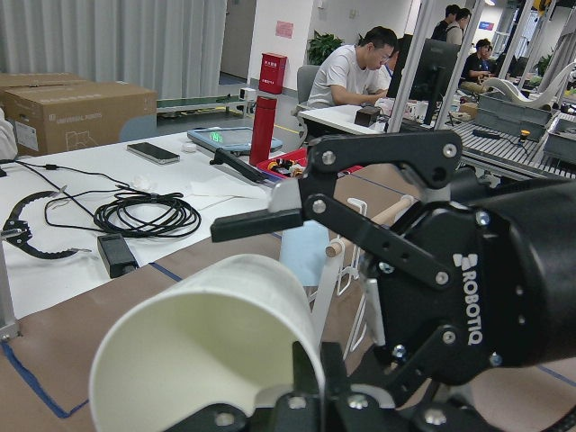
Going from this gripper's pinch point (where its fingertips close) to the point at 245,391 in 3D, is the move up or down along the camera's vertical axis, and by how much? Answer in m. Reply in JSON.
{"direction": "down", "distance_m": 0.022}

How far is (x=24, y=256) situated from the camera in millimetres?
754

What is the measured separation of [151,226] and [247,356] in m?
0.757

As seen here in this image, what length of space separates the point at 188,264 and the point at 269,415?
60.1 centimetres

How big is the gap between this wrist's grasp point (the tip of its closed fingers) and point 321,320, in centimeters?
35.9

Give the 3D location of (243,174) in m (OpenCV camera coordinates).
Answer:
(-0.142, -0.132, 1.265)

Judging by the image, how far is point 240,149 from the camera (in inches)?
54.66

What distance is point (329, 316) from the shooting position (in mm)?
630

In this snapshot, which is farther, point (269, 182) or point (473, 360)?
point (269, 182)

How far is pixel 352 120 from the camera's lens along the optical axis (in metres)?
2.205

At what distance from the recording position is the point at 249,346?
0.203 metres

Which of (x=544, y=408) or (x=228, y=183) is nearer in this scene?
(x=544, y=408)

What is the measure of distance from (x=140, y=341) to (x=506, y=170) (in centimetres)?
171.6

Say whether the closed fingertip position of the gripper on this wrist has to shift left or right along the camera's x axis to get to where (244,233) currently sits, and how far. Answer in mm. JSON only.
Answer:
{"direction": "left", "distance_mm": 30}

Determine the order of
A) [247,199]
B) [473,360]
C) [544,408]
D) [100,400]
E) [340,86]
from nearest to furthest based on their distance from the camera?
1. [100,400]
2. [473,360]
3. [544,408]
4. [247,199]
5. [340,86]

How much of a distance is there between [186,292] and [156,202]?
0.919 meters

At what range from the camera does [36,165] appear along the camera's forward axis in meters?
1.094

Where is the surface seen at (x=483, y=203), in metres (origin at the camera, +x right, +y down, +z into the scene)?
(0.081, -0.006, 0.176)

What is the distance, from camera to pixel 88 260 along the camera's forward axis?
0.776m

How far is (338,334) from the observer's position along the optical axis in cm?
59.7

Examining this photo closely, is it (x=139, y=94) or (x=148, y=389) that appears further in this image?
(x=139, y=94)

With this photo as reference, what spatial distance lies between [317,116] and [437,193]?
2.113 meters

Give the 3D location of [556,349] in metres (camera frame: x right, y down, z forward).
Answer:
(0.102, 0.050, 0.159)

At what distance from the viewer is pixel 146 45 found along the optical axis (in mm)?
3763

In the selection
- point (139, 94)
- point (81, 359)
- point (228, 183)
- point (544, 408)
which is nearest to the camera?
point (81, 359)

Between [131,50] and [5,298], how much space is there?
12.248 ft

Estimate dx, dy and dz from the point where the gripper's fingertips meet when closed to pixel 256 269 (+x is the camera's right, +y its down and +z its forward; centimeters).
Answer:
(-2.7, -3.6, 1.6)
